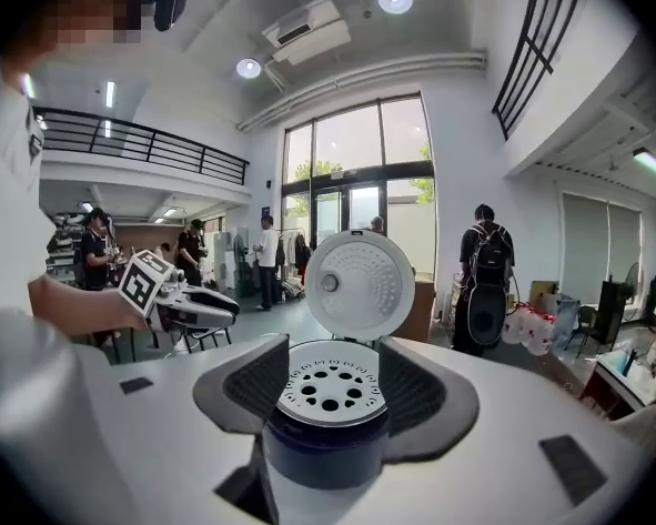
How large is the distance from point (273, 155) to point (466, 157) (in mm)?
4293

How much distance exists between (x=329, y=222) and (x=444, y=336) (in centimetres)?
299.9

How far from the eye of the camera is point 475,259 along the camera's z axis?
1071 millimetres

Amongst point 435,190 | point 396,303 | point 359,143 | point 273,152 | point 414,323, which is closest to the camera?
point 396,303

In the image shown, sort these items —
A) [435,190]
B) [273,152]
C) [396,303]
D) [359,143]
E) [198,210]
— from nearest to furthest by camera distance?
[396,303], [435,190], [359,143], [273,152], [198,210]

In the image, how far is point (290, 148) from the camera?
3.968 metres

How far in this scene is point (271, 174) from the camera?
3.912 m

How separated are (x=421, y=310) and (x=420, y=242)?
1.526m

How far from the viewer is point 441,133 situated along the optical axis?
212.4 cm

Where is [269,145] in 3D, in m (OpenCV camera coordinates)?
(-1.625, -3.173, 3.889)

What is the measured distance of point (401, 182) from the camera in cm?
284.9

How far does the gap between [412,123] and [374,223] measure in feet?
7.725

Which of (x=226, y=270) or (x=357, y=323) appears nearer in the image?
(x=357, y=323)

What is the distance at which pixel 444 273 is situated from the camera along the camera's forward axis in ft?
7.962

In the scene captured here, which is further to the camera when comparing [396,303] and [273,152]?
[273,152]

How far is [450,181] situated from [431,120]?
4.093 feet

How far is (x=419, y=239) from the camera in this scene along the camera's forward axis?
2.802m

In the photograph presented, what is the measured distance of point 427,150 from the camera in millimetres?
2497

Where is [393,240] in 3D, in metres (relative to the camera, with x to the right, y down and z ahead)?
(1.234, -0.415, 3.019)

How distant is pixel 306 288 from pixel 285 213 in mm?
4073

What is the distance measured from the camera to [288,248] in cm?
347.1

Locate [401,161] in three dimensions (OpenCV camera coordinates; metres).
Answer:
(1.411, -1.944, 2.773)
